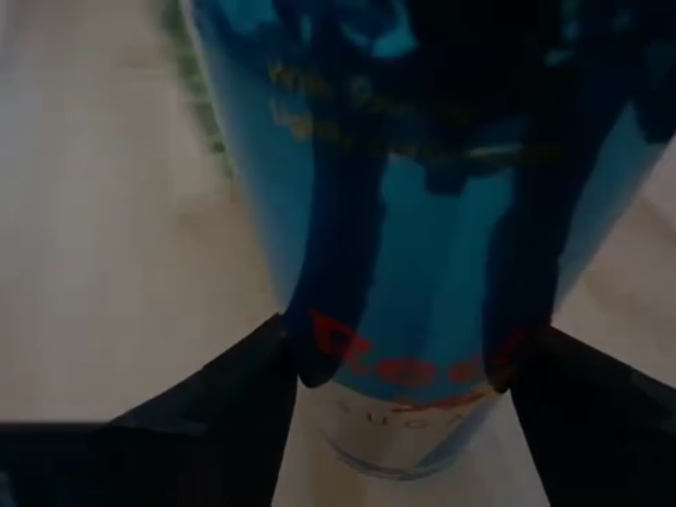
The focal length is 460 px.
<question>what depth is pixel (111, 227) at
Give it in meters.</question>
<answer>0.174 m</answer>
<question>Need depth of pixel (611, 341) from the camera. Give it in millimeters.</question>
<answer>136 mm</answer>
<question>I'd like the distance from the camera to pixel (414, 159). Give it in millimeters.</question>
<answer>45 mm</answer>
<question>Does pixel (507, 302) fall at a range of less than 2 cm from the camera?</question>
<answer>no</answer>
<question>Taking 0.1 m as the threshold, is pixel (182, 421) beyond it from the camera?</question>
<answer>no</answer>
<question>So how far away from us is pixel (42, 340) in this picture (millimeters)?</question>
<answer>145 mm</answer>
